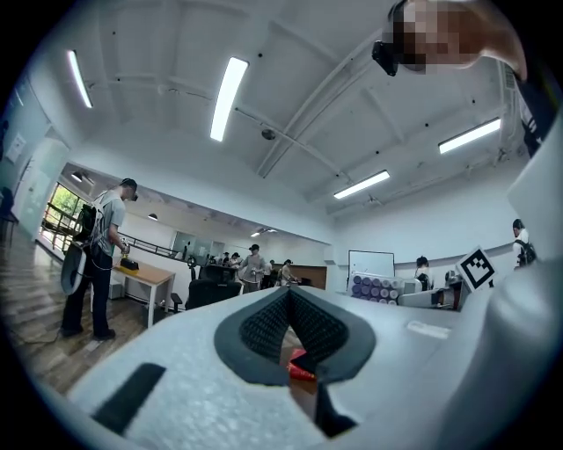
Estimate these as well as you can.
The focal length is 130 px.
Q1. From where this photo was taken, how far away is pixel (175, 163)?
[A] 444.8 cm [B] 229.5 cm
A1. [B]

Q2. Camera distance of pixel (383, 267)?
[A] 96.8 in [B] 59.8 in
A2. [A]

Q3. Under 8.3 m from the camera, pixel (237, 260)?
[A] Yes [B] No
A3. [A]

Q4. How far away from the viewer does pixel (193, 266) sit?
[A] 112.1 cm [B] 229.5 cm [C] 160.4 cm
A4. [C]

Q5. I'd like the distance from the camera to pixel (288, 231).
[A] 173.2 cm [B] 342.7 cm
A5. [B]

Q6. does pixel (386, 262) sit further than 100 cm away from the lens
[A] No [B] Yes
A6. [B]

